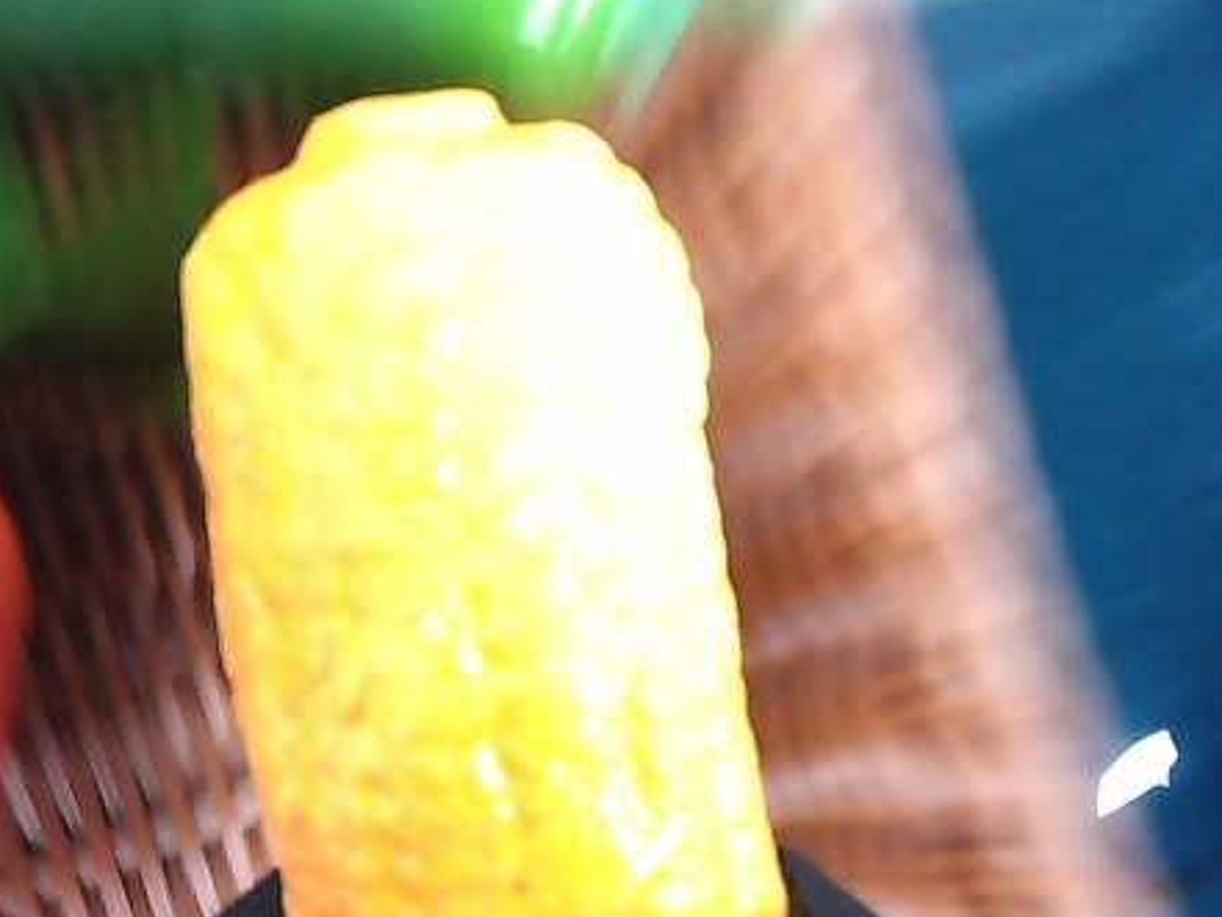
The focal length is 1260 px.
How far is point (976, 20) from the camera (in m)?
0.225
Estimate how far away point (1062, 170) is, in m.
0.227
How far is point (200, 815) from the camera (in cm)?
17.5
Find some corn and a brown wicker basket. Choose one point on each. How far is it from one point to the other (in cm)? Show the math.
Corn: pixel (444, 319), depth: about 8.8 cm
Brown wicker basket: pixel (924, 696), depth: about 15.0 cm
Difference in the image plane: about 6.1 cm
Depth difference = 15.0 - 8.8 = 6.2 cm
Straight-line distance = sqrt(difference in the image plane^2 + depth difference^2) = sqrt(6.1^2 + 6.2^2) = 8.7 cm
